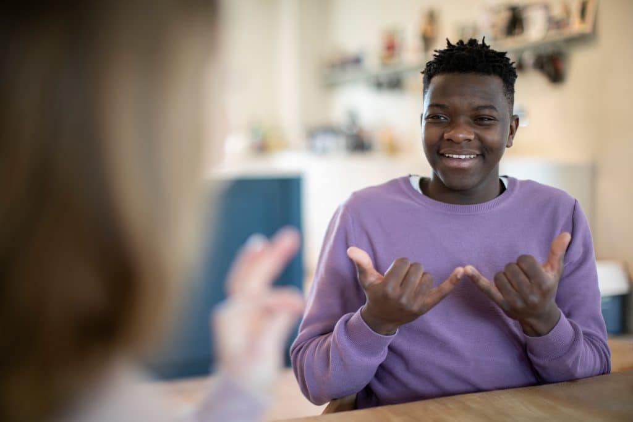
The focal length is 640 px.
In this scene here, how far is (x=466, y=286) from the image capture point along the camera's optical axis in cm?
112

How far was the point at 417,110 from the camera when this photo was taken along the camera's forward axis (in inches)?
171

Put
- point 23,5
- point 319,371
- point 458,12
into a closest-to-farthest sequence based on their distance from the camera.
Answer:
1. point 23,5
2. point 319,371
3. point 458,12

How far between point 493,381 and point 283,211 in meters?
1.75

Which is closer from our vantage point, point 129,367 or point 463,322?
point 129,367

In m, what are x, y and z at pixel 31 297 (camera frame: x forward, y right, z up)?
(0.39, -0.18, -0.05)

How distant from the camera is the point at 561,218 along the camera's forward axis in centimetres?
117

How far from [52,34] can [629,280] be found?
2617 mm

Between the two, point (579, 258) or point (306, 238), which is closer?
point (579, 258)

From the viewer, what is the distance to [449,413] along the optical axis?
824 mm

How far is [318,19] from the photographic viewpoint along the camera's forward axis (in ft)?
19.6

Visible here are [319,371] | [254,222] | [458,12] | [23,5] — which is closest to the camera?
[23,5]

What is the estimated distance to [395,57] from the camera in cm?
457

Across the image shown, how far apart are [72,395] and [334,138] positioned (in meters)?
4.76

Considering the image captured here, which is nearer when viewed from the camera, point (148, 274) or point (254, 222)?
point (148, 274)

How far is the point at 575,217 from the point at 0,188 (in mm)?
1037

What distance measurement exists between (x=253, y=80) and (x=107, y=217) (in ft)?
20.5

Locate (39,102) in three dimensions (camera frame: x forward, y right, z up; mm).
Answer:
(380, -165, 65)

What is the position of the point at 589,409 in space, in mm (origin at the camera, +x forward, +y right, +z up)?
(851, 364, -265)

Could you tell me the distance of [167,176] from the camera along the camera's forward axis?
0.40 m

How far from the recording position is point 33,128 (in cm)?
38

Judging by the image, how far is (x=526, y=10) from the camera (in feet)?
10.3

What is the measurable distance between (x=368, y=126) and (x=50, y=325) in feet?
15.8
